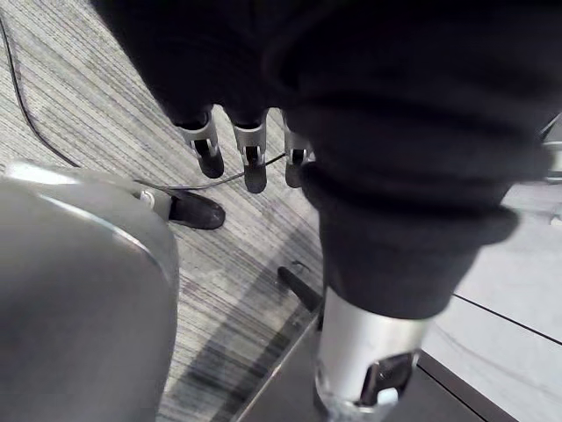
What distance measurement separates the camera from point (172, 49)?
69 millimetres

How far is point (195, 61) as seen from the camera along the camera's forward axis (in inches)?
2.89

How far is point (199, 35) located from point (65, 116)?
0.565m

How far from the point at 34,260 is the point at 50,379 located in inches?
1.58

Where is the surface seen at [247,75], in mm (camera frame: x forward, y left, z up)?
(74, 12, 40)

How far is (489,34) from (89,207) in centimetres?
17.2

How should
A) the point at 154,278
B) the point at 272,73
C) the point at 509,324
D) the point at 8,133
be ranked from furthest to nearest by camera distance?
the point at 509,324 → the point at 8,133 → the point at 154,278 → the point at 272,73

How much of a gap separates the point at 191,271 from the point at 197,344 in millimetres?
177

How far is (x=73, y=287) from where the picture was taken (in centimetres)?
9.8

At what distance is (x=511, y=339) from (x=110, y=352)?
2.488 feet

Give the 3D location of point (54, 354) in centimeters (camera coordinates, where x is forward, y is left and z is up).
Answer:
(8.3, 7.4, -4.3)

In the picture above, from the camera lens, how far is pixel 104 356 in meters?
0.099

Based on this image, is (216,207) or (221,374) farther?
(221,374)

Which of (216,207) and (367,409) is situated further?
(216,207)

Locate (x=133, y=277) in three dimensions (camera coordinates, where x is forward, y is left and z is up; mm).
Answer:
(126, 74, -27)

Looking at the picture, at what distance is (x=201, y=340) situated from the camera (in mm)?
614

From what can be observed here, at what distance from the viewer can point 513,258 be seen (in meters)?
0.663

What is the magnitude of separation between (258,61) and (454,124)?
4.8 centimetres

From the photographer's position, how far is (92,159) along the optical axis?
1.611 feet

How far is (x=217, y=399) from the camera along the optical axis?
0.661 m

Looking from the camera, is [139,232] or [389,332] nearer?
[389,332]

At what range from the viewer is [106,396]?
0.097 m

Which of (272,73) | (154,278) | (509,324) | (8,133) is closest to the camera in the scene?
(272,73)
